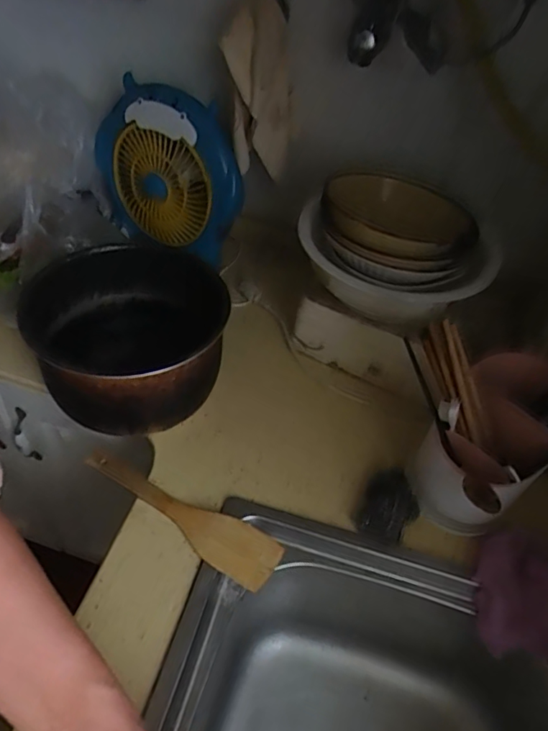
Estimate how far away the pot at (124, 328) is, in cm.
65.3
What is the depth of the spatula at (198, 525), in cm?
56.0
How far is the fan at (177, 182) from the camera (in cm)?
78.4
